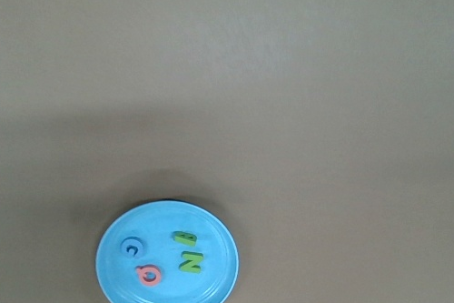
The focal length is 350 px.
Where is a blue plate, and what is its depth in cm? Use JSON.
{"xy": [167, 257], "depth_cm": 51.0}
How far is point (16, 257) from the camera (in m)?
0.49
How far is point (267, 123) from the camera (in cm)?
46.7
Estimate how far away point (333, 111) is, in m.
0.47
